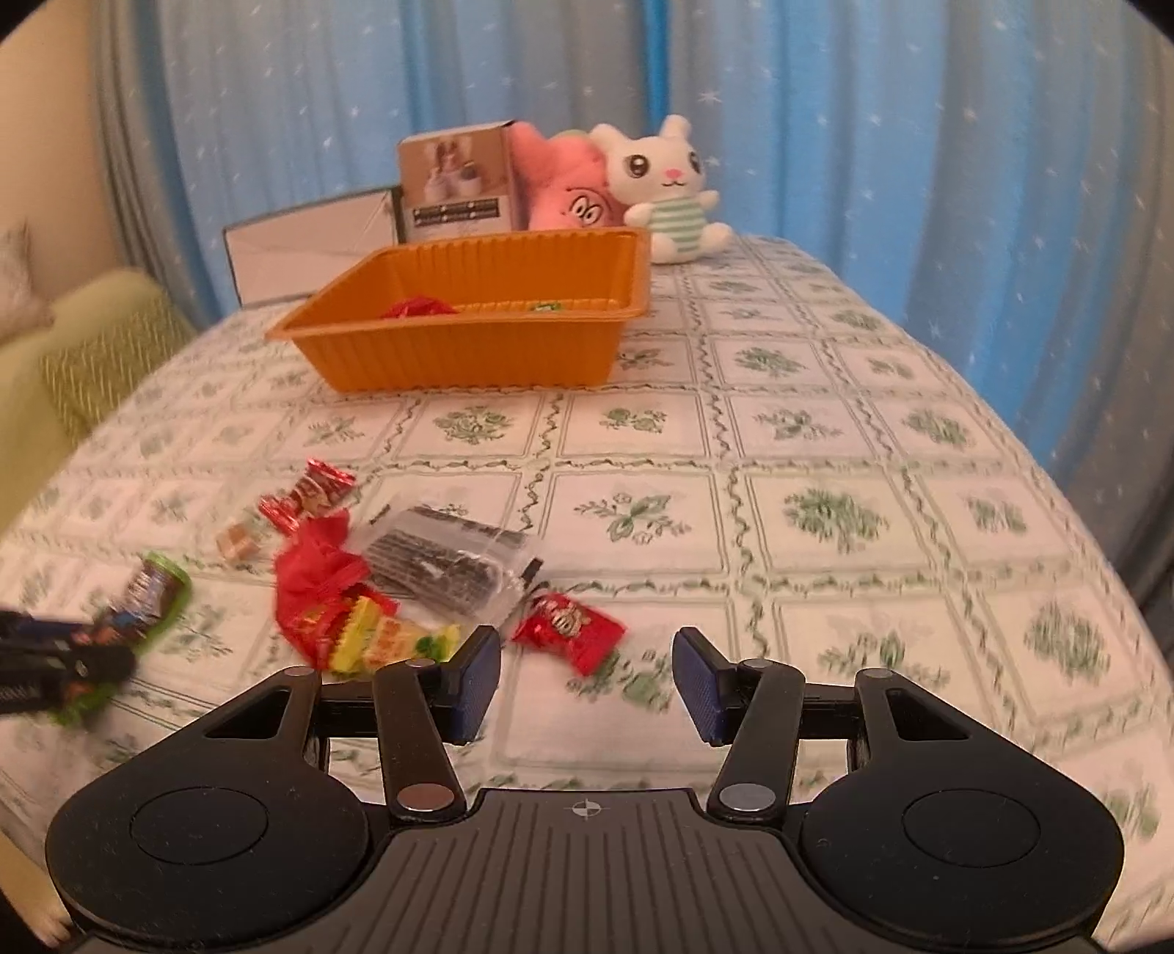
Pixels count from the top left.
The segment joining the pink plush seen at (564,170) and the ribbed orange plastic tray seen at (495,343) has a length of 15 inches.
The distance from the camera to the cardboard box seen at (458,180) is 22 inches.
